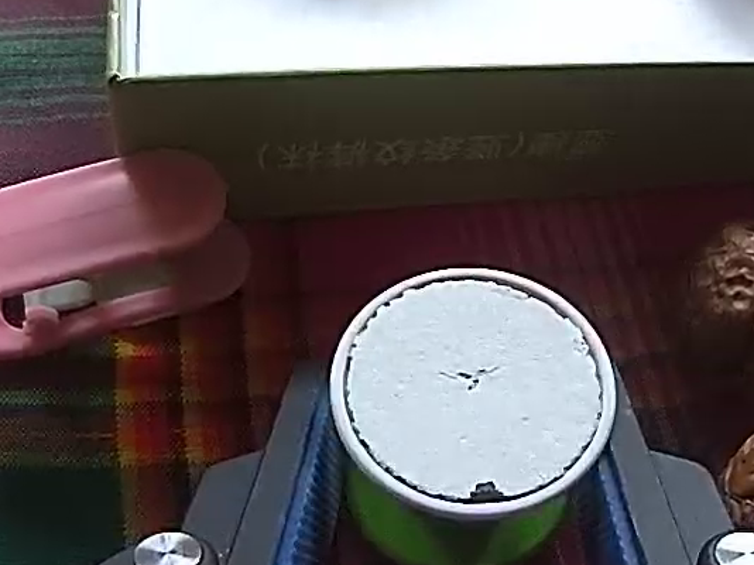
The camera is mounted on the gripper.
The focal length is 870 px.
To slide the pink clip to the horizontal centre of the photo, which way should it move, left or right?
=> Right.
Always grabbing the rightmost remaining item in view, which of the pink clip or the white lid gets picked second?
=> The pink clip.
